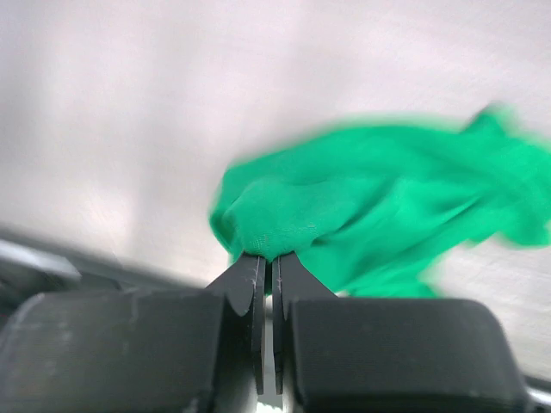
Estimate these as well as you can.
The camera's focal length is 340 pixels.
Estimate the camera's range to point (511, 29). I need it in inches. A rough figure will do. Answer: 15 in from the camera.
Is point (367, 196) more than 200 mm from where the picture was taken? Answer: yes
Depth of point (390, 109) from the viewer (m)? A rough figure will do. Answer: Around 0.40 m.
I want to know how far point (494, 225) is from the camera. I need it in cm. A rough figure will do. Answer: Depth: 37 cm.
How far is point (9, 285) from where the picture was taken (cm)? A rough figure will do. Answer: Point (9, 285) sits about 41 cm away.
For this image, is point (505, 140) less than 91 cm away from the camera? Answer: yes
